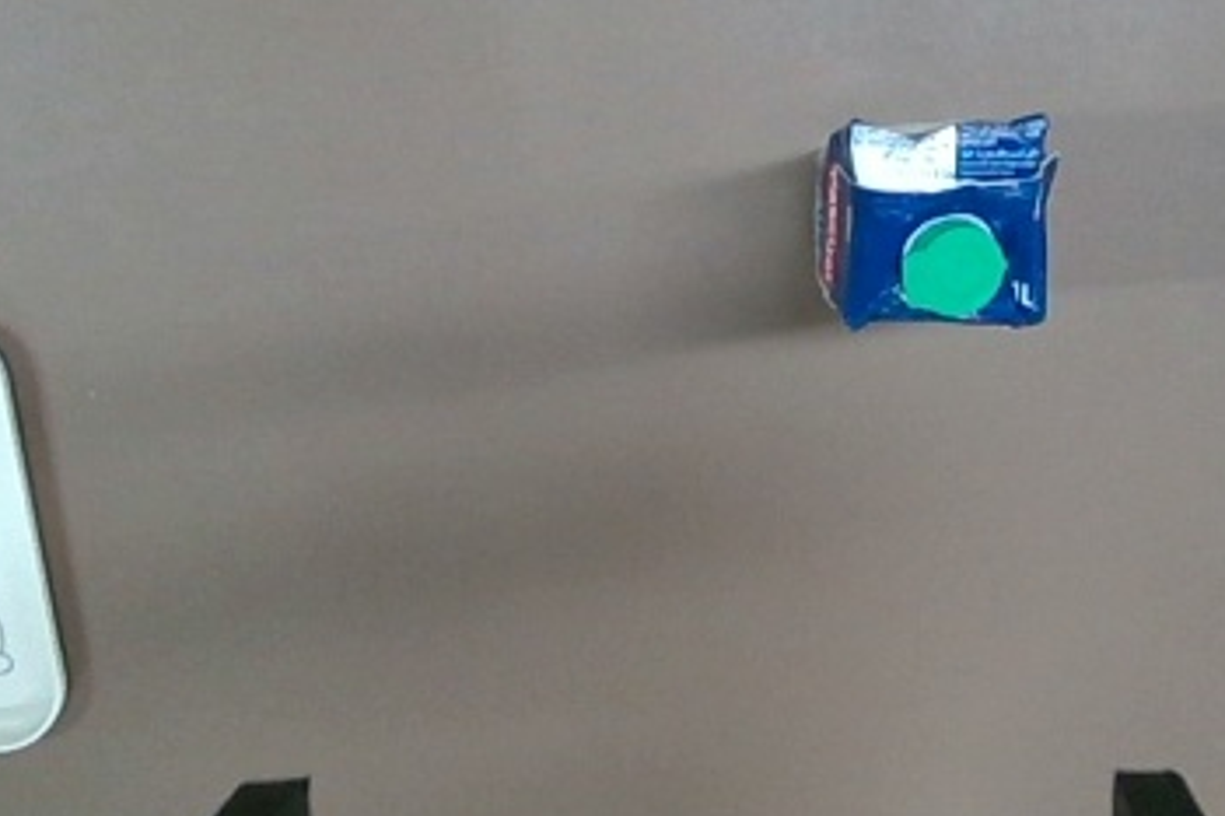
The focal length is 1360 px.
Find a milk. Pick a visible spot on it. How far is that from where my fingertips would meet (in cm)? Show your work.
Where the fingertips would meet: pixel (713, 796), depth ≈ 16.4 cm
Milk: pixel (939, 225), depth ≈ 43.2 cm
Forward = object depth - fingertip depth = 43.2 - 16.4 = 26.8 cm
Right of the fingertips ≈ 5.4 cm
Down from the fingertips ≈ -8.4 cm
Distance = √(forward² + right² + down²) = √(26.8² + 5.4² + (-8.4)²) = 28.6 cm
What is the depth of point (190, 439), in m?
0.65
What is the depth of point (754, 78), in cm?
62.4
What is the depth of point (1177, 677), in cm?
66.9
